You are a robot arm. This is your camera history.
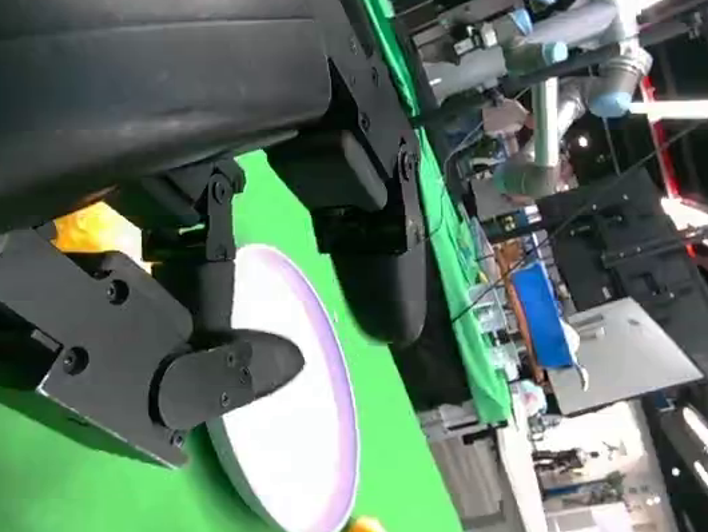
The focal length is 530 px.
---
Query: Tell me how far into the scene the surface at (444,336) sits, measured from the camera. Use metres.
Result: 1.13 m
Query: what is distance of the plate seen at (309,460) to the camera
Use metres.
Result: 0.38 m
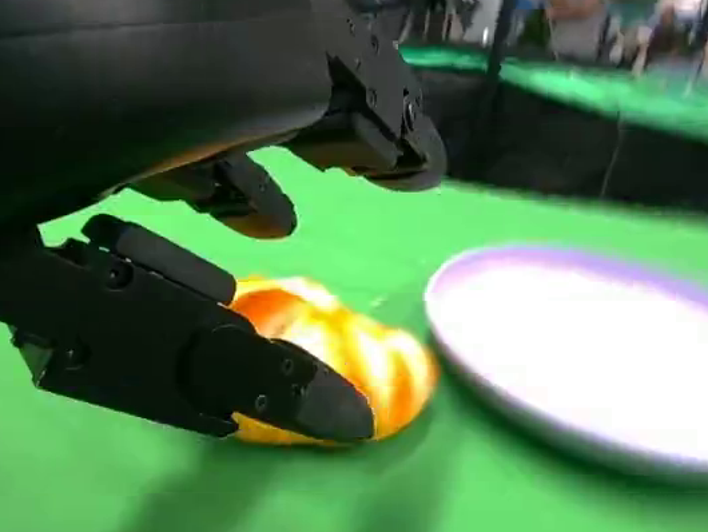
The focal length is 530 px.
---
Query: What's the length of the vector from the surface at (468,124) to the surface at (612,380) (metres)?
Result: 0.76 m
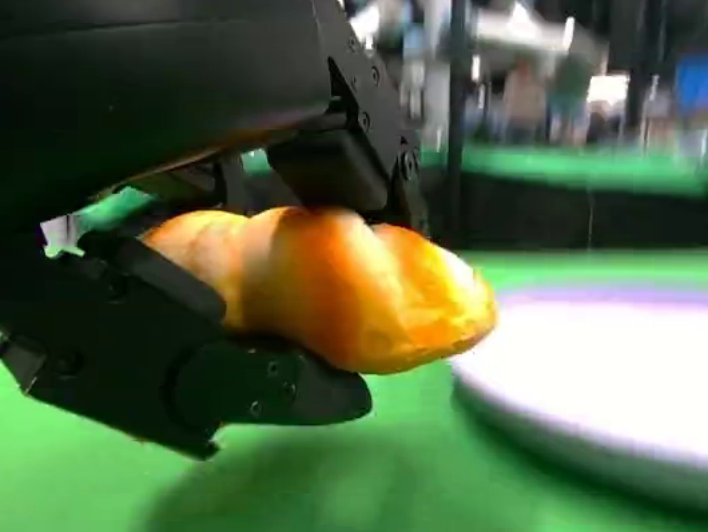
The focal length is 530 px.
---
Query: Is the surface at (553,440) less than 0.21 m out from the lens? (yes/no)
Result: yes
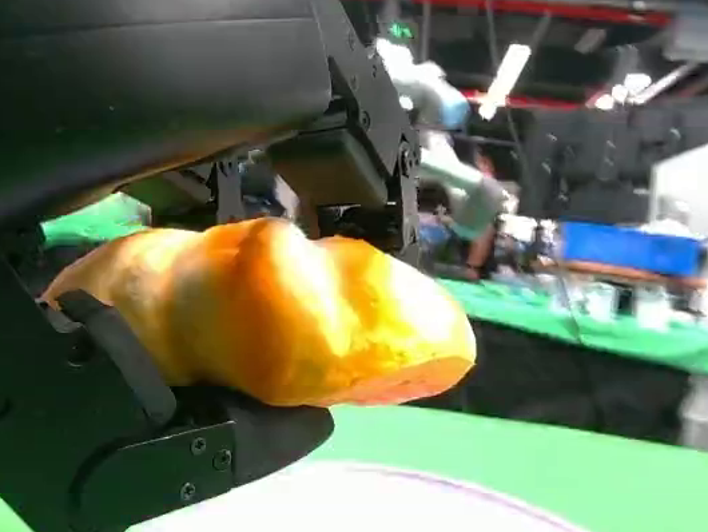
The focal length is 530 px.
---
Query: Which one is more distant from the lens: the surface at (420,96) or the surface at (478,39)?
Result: the surface at (478,39)
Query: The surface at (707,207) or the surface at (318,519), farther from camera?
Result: the surface at (707,207)
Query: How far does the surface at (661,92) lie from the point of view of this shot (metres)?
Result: 5.99 m
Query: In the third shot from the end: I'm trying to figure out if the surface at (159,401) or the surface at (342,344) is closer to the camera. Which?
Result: the surface at (159,401)
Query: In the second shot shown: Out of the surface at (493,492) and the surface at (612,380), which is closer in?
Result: the surface at (493,492)
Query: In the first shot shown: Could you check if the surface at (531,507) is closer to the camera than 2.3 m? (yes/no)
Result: yes
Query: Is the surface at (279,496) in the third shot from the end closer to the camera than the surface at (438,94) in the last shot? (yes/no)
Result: yes
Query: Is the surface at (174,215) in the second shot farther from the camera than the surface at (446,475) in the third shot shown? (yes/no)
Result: yes
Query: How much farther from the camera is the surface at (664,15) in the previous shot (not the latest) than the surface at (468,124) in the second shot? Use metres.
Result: 1.16 m
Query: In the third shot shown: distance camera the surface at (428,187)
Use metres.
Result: 0.94 m
